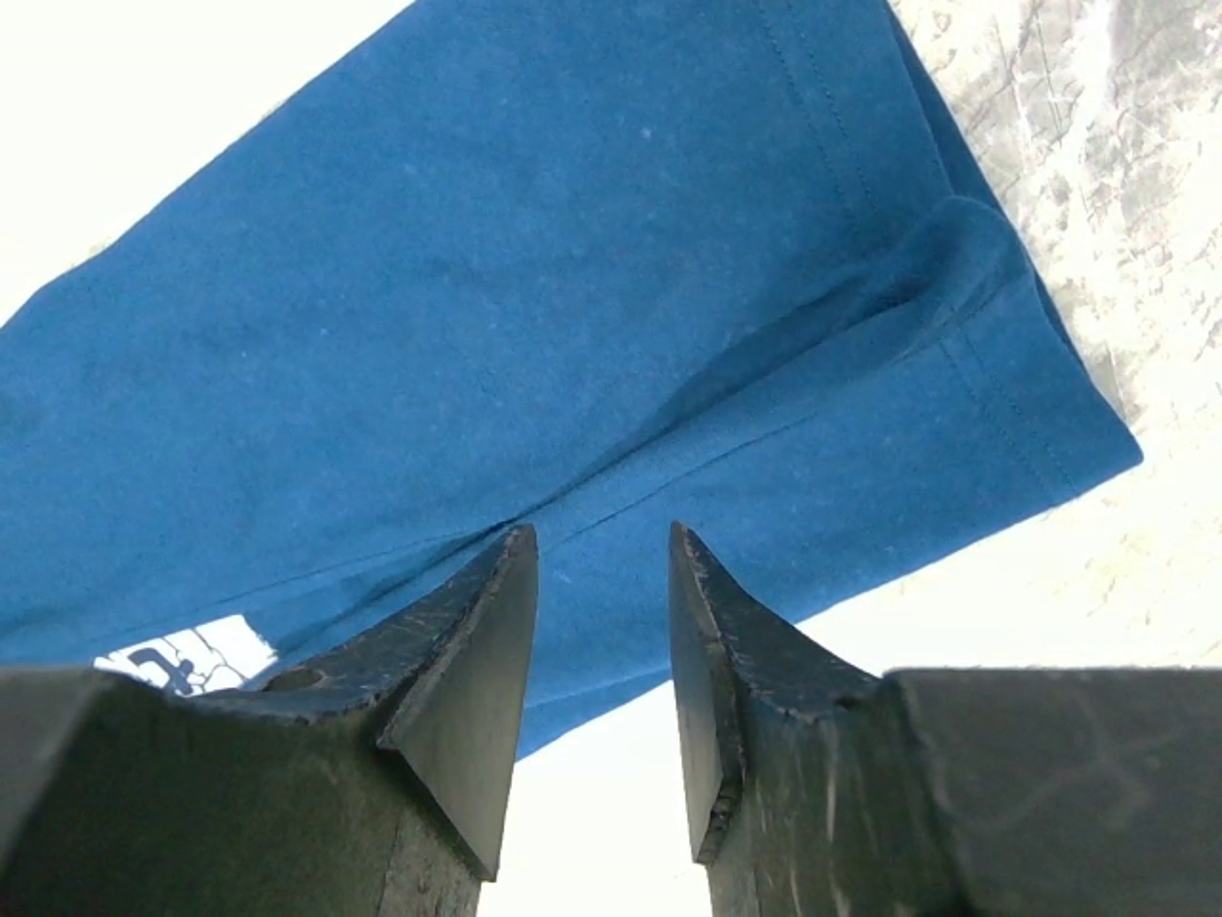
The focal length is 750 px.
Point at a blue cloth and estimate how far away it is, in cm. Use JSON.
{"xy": [596, 272], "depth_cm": 20.9}
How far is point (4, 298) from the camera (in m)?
0.237
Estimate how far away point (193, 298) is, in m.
0.222
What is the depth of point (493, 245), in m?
0.209
